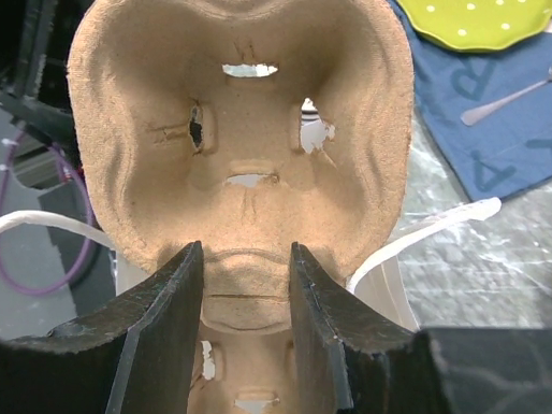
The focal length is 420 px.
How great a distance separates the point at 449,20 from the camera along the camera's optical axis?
1.677 feet

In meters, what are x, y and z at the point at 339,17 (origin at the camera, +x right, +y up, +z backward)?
(0.018, 0.054, -0.120)

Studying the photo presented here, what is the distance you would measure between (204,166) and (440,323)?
366mm

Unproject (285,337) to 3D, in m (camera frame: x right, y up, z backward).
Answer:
(0.004, -0.052, -0.168)

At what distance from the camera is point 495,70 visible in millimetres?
499

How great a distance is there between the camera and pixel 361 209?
0.460 feet

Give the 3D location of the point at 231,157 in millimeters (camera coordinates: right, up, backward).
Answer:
(-18, 19, -166)

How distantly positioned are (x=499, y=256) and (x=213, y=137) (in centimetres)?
40.0

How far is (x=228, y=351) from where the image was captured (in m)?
0.170

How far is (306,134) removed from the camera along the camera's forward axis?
165 mm

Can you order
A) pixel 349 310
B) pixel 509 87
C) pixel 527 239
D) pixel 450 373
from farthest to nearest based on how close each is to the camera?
pixel 509 87
pixel 527 239
pixel 349 310
pixel 450 373

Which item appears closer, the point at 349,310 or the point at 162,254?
the point at 349,310

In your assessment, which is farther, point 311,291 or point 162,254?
point 162,254

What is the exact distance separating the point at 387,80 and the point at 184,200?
0.084 meters

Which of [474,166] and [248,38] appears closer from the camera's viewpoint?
[248,38]

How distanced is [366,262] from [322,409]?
0.088m

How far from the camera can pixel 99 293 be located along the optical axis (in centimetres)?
46.4

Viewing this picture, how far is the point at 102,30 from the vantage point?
4.57 inches

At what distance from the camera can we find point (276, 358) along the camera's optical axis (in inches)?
6.77

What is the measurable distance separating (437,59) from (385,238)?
0.432 meters

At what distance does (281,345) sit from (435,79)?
0.423m

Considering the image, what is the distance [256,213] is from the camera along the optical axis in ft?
0.520

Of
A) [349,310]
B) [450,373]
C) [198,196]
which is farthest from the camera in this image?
[198,196]
